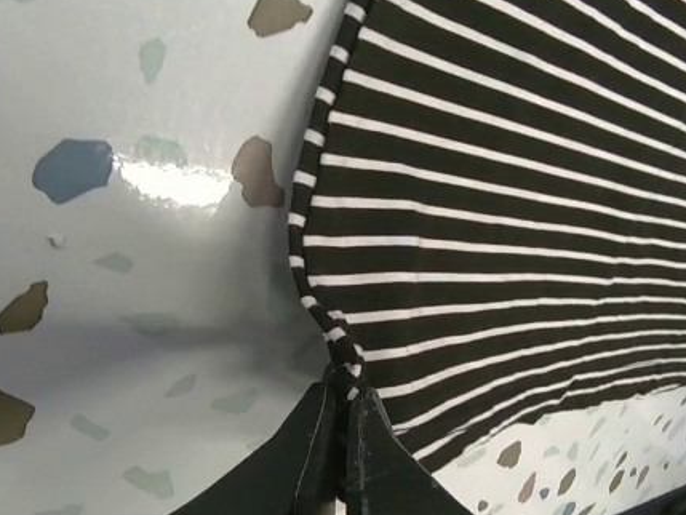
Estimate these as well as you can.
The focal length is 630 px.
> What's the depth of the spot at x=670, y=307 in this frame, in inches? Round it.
12 in
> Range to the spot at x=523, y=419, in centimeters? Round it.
26 cm
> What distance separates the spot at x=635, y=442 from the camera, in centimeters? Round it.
37 cm
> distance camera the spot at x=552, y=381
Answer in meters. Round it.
0.26 m
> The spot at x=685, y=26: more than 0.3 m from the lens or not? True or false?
false
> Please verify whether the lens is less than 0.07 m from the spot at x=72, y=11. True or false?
false
